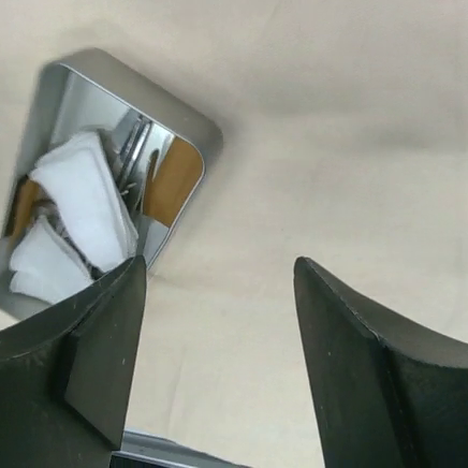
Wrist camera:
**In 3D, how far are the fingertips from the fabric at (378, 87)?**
I'd put it at 9 cm.

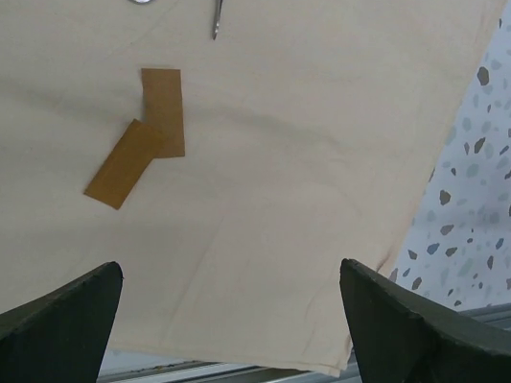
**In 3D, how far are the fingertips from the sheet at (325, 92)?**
I'd put it at 20 cm.

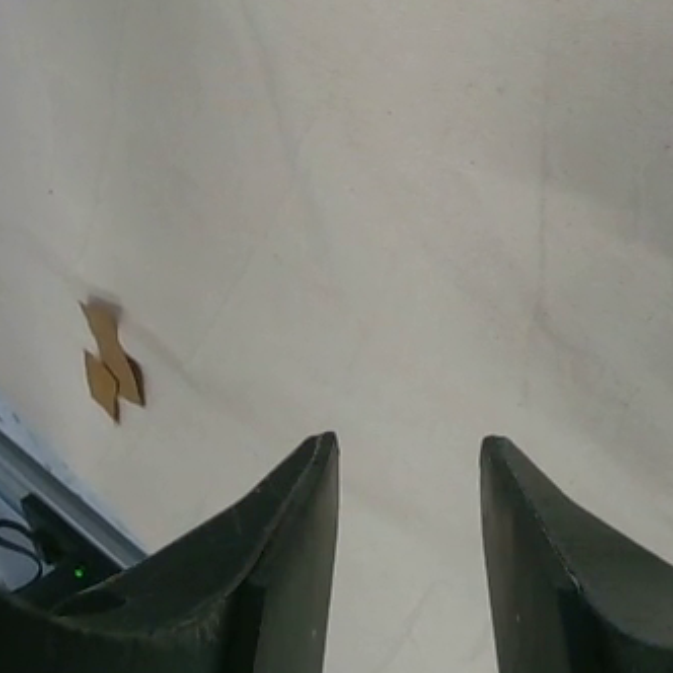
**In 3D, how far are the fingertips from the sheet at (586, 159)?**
I'd put it at 8 cm.

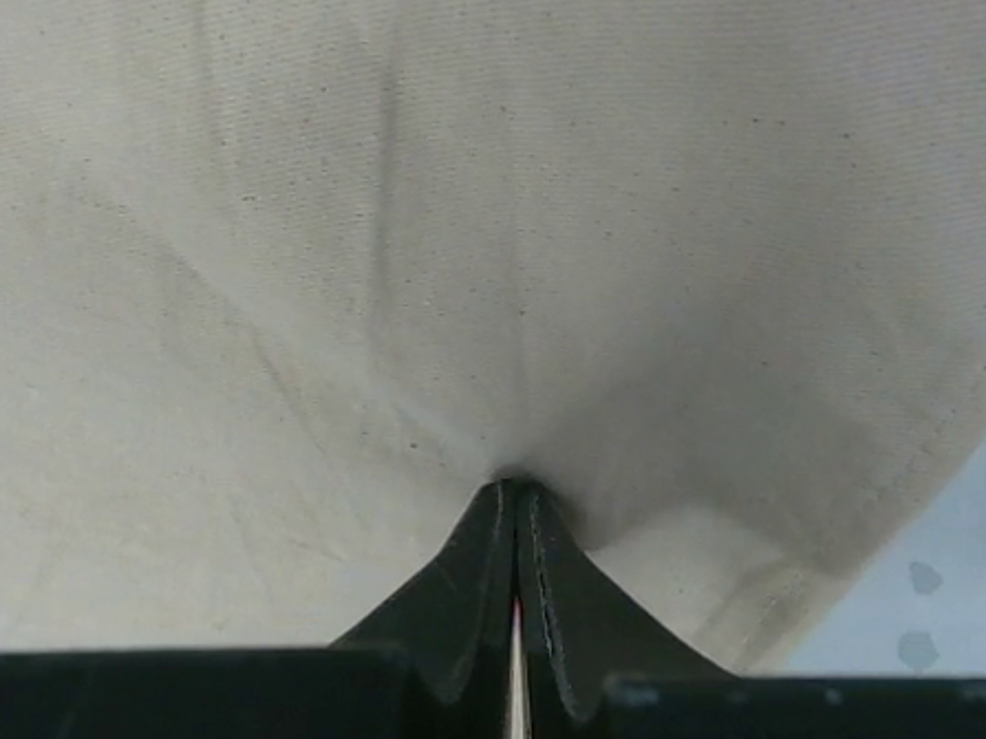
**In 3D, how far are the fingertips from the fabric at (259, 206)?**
I'd put it at 6 cm.

